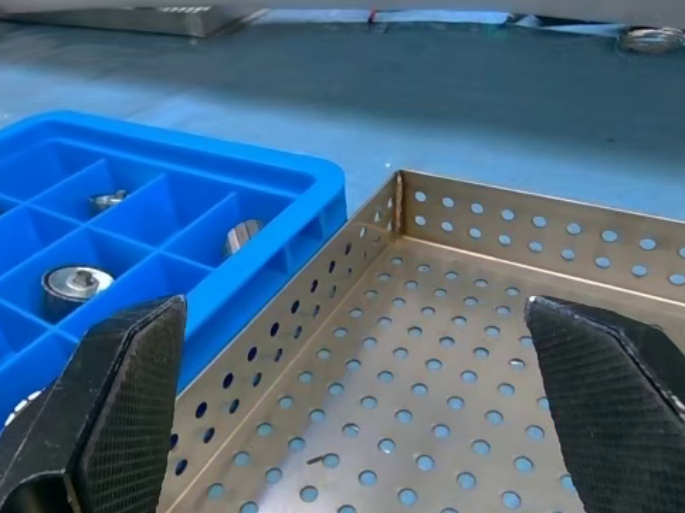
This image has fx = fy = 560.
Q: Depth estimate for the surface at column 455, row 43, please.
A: 55.4 centimetres
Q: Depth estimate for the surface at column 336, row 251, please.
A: 24.2 centimetres
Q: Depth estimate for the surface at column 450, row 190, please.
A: 27.8 centimetres
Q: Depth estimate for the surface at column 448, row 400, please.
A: 21.5 centimetres
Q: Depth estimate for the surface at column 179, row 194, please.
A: 29.4 centimetres
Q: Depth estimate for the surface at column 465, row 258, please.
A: 28.2 centimetres
